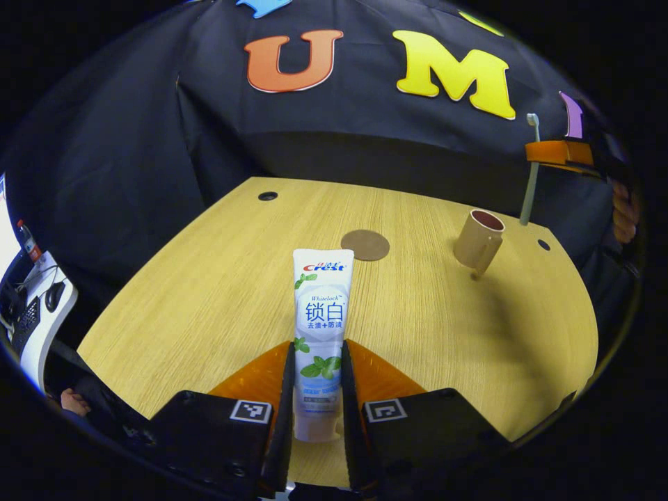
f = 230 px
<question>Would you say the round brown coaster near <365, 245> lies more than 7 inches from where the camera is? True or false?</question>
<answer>true</answer>
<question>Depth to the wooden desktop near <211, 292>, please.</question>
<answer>Close to 12.1 inches.</answer>
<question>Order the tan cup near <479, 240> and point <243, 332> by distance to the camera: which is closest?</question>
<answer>Point <243, 332>, by the look of it.</answer>
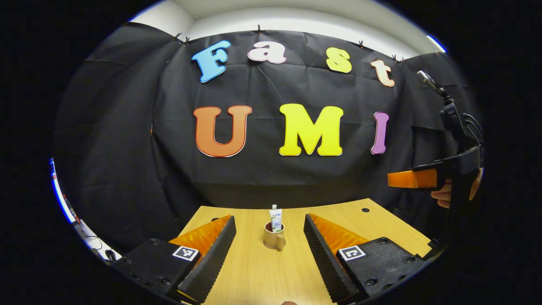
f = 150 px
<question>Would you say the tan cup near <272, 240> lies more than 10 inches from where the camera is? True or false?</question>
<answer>true</answer>
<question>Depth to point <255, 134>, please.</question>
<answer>Close to 32.3 inches.</answer>
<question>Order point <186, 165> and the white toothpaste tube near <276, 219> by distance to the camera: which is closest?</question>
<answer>The white toothpaste tube near <276, 219>, by the look of it.</answer>
